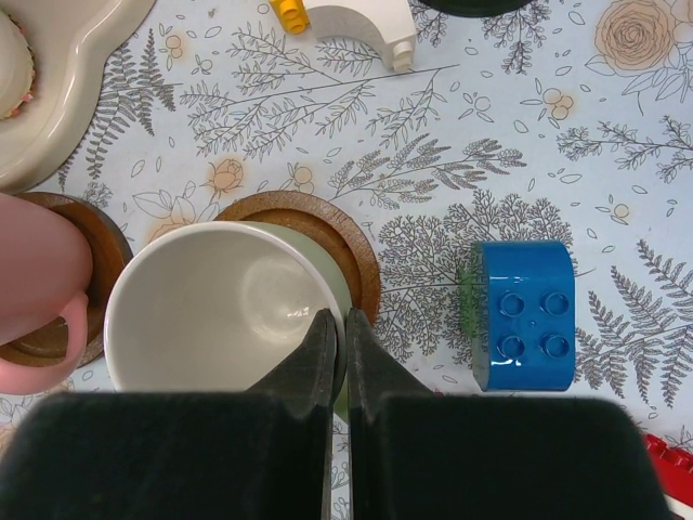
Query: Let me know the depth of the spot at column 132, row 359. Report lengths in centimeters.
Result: 14.9cm
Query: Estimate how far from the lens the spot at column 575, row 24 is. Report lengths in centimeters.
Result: 22.3cm
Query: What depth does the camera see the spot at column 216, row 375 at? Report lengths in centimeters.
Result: 18.0cm
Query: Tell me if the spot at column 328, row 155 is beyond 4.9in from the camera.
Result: Yes
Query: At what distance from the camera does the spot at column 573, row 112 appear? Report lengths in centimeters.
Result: 22.6cm
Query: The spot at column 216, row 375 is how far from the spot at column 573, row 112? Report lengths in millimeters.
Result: 223mm
